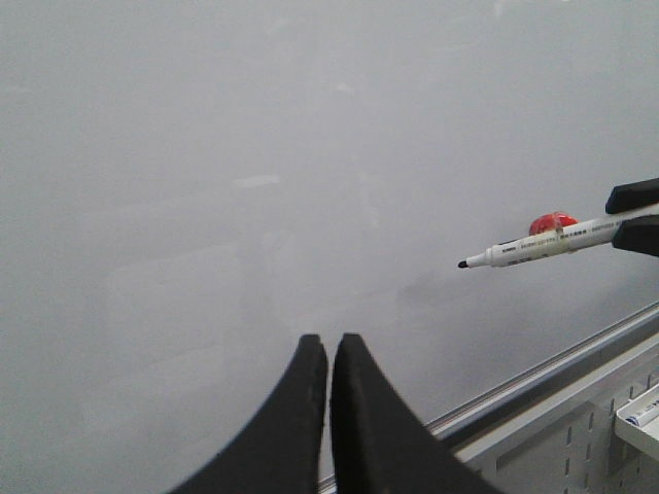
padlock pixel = padlock not found
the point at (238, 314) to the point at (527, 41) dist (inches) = 11.8
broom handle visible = no
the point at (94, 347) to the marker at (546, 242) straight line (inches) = 10.2
